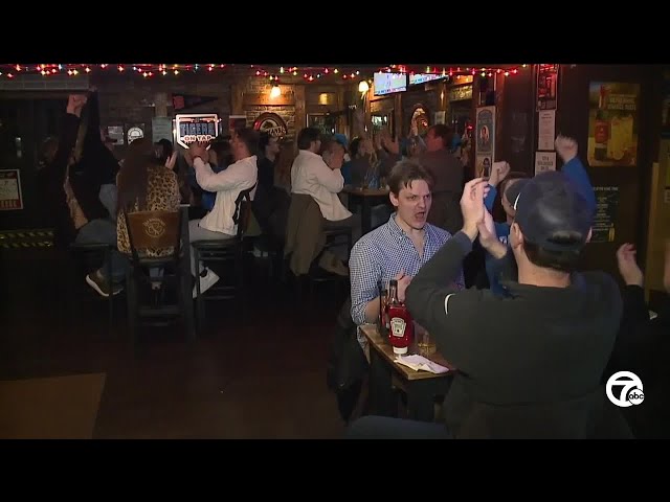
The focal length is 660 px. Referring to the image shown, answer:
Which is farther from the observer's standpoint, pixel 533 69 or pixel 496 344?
pixel 533 69

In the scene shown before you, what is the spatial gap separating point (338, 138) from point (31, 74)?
4.29 m

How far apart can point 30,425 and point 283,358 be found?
150cm

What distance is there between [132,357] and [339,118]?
6.67m

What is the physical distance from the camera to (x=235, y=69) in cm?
917

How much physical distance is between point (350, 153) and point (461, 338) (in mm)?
5882

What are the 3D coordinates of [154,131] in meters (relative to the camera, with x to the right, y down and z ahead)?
(-2.56, -1.70, 9.33)

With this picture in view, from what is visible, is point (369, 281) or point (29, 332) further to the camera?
point (29, 332)

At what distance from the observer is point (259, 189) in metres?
5.77

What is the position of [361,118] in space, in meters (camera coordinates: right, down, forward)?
(0.39, -1.92, 9.54)

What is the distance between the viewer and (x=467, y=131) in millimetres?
6590

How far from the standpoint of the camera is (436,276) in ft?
6.10

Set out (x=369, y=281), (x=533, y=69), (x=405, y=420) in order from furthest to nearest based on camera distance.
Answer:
(x=533, y=69) → (x=369, y=281) → (x=405, y=420)

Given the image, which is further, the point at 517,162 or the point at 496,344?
the point at 517,162

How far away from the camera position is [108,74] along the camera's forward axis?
9.02 meters

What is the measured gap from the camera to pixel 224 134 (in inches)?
379

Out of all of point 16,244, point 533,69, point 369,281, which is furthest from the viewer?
point 16,244

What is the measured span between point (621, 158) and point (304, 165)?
236 centimetres

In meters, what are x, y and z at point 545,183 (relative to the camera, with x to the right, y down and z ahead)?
(0.56, -0.18, 1.75)

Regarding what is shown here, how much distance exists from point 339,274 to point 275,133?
473 centimetres

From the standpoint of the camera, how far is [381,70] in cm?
670

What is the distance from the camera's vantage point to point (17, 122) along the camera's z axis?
866 cm

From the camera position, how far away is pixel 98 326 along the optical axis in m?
4.83
